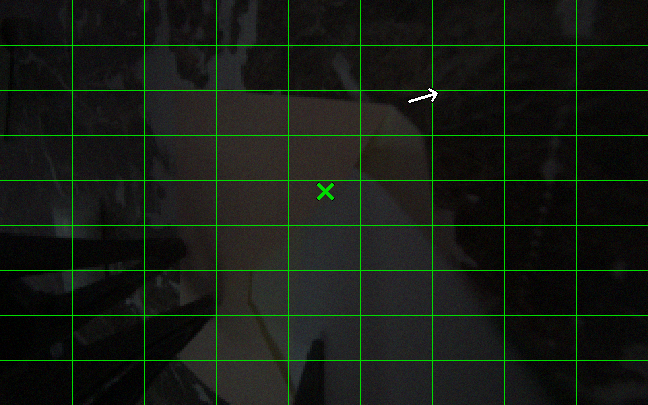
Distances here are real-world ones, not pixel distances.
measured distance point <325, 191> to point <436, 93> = 45 millimeters
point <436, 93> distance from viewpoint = 64 millimeters
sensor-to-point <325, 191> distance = 84 millimeters
